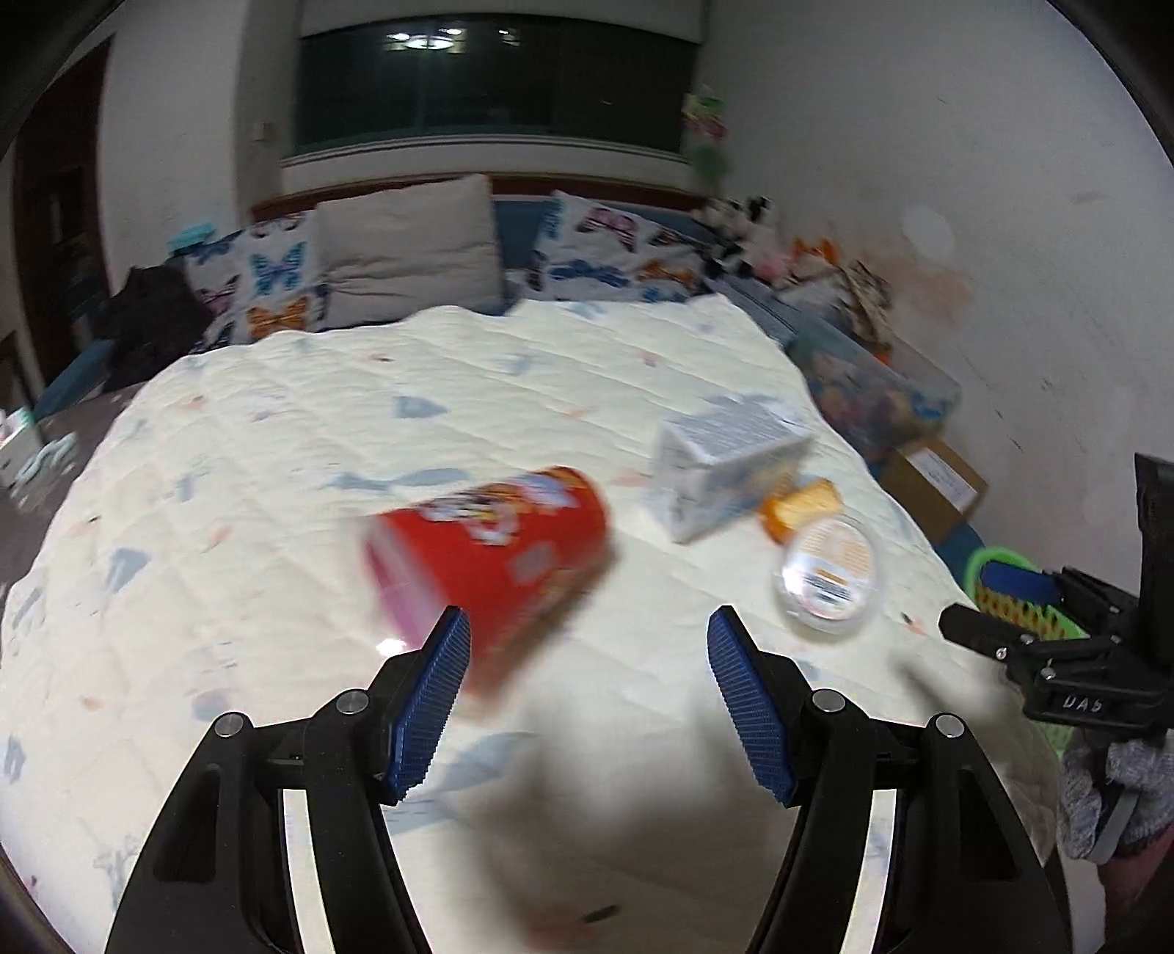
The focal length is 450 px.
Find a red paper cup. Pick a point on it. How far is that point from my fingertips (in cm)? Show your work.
Where the fingertips would meet: pixel (584, 617), depth ≈ 13.1 cm
Red paper cup: pixel (503, 551), depth ≈ 17.2 cm
Ahead = object depth − fingertip depth = 17.2 − 13.1 = 4.1 cm
Right of the fingertips ≈ -3.1 cm
Down from the fingertips ≈ -1.5 cm
Total distance = √(ahead² + right² + down²) = √(4.1² + (-3.1)² + (-1.5)²) = 5.4 cm
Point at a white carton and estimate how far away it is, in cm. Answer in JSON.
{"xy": [715, 465], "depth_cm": 23.2}
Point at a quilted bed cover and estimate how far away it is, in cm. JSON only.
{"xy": [446, 395], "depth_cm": 37.1}
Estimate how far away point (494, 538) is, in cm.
17.2
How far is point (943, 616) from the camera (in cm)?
15.7
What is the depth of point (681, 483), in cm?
25.1
